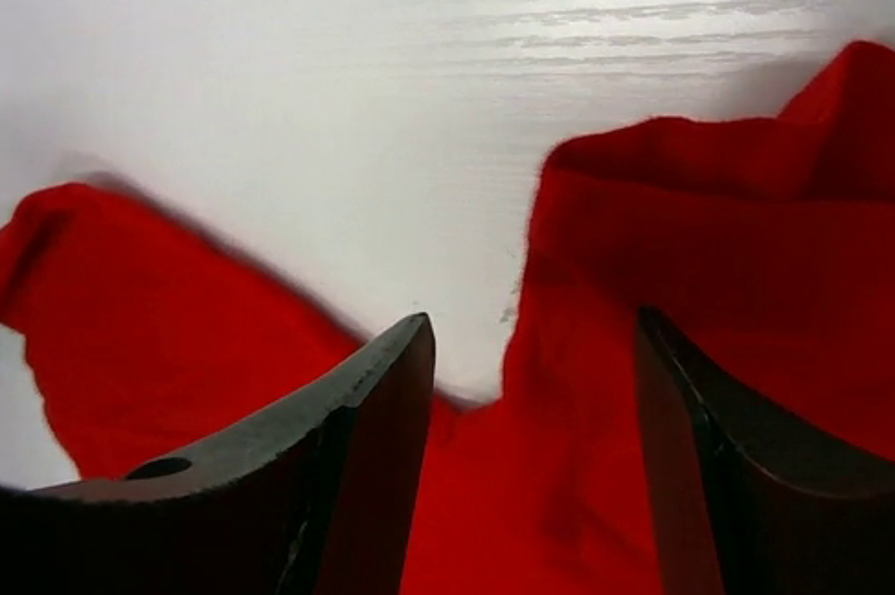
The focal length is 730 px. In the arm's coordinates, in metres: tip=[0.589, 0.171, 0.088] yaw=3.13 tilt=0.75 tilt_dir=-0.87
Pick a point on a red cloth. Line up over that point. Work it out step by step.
Red cloth: at (859, 248)
Where the gripper would land: (611, 270)
Gap right in the image ≈ 0.054 m
Gap up in the image ≈ 0.014 m
Image right, in the arm's axes = (cos(yaw), sin(yaw)) = (cos(3.13), sin(3.13)) = (-1.000, 0.012)
Image up, in the arm's axes = (-sin(yaw), cos(yaw)) = (-0.012, -1.000)
Move = gap right × image right + gap up × image up = 0.054 × (-1.000, 0.012) + 0.014 × (-0.012, -1.000) = (-0.054, -0.013) m
New position = tip + move = (0.589, 0.171) + (-0.054, -0.013) = (0.535, 0.158) m
Length of the move = √((-0.054)² + (-0.013)²) = 0.056 m
Lined up already (within 0.02 m)? 0.056 ≥ 0.02, so no
